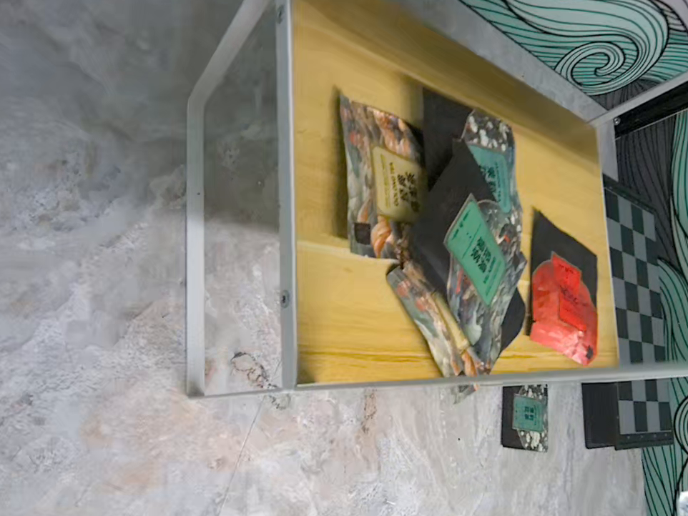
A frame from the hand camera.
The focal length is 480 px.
The longest side of the yellow-label tea sachet at (392, 176) is approximately eight centimetres.
Looking through the camera, the yellow-label tea sachet at (392, 176) is about twenty-four centimetres away.
